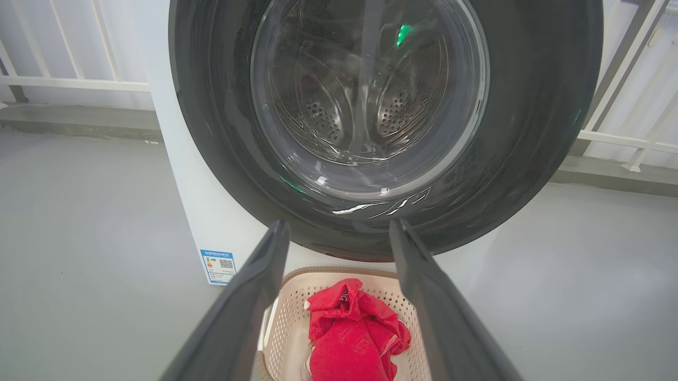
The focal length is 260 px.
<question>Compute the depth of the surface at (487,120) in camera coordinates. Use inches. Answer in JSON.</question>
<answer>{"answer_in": 14.0}</answer>
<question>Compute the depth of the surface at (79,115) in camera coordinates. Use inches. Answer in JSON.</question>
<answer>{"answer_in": 44.3}</answer>
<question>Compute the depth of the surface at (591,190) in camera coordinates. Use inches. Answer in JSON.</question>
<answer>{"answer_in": 53.3}</answer>
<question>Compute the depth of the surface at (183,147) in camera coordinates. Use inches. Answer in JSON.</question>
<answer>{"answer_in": 16.3}</answer>
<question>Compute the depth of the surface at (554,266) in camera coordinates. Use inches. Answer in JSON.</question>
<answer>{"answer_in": 33.3}</answer>
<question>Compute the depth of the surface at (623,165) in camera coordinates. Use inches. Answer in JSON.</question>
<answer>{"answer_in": 53.7}</answer>
